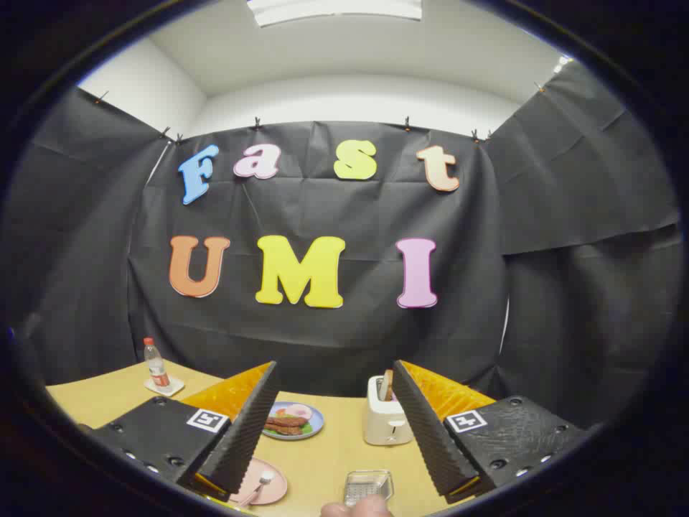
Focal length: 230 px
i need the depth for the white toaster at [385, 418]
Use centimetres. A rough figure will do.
36 centimetres.
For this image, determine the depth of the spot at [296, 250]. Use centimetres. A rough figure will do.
90 centimetres.
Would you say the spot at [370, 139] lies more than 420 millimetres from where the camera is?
Yes.
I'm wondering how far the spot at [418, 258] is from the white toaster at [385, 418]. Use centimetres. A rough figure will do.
67 centimetres.
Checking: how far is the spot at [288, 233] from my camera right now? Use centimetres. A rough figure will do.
91 centimetres.
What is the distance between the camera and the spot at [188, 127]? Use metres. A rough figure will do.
1.23 metres.
